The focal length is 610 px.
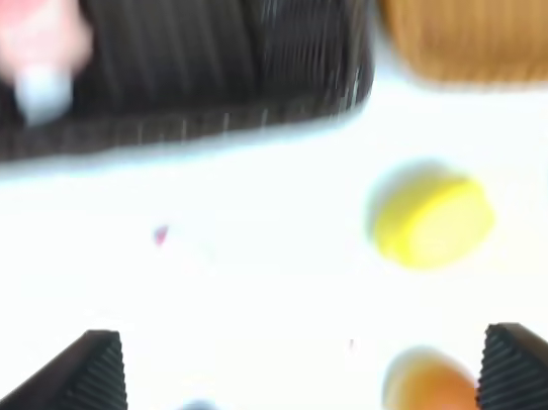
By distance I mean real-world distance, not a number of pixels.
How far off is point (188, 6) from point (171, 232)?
5.45 inches

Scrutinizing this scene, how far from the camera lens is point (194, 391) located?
1.281 feet

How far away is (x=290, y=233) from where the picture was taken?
40.8cm

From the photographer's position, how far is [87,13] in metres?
0.358

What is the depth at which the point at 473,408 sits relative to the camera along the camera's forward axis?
402 millimetres

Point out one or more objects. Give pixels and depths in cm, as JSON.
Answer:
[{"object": "pink bottle", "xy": [32, 21], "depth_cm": 33.3}]

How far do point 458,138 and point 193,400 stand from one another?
0.259 m

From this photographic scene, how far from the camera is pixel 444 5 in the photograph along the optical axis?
1.406 ft

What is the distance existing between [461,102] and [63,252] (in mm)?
292

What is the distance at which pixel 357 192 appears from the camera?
422 millimetres

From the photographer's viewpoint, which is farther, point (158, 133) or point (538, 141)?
point (538, 141)

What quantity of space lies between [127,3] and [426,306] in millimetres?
288

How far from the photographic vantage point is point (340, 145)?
41.6 centimetres

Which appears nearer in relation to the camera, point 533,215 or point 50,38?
point 50,38

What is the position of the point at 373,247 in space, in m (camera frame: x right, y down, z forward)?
(0.070, 0.030, 0.430)

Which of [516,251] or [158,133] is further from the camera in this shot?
[516,251]

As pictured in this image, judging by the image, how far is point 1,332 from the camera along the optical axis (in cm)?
35.3

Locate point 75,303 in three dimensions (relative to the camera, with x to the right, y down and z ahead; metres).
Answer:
(-0.117, 0.058, 0.366)
